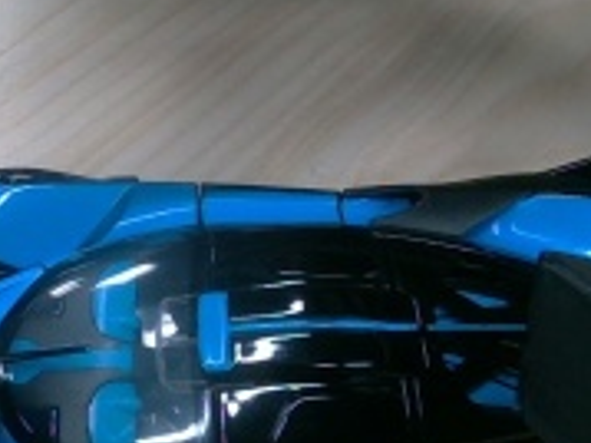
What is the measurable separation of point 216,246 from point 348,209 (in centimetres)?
2.5

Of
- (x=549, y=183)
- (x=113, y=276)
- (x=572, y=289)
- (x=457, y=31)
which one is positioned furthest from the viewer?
(x=457, y=31)

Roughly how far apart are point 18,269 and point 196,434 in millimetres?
39

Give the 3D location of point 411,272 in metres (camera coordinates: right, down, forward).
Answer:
(0.016, 0.008, 0.109)

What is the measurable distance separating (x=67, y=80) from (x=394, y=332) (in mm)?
98

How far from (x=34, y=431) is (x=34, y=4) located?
0.118 metres

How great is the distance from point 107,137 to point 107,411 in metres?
0.072

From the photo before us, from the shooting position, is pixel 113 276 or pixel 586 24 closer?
pixel 113 276

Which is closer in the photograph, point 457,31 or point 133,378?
point 133,378

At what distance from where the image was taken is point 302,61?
175 millimetres

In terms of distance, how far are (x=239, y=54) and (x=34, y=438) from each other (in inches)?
4.36

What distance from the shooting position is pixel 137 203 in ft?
0.381

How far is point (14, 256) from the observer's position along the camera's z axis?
0.355ft

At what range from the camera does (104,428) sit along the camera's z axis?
0.095m

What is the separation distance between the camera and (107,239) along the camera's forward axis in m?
0.112

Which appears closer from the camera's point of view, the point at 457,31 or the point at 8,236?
the point at 8,236

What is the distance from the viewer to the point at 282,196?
0.403ft

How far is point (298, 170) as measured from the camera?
15.7cm

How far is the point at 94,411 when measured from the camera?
0.316 ft

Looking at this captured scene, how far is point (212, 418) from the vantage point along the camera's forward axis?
93 millimetres

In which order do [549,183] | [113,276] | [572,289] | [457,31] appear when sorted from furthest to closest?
1. [457,31]
2. [549,183]
3. [113,276]
4. [572,289]

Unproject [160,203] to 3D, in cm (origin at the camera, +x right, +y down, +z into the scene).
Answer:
(-2.3, -0.3, 11.7)

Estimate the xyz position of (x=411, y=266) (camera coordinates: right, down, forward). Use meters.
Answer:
(0.017, 0.007, 0.109)
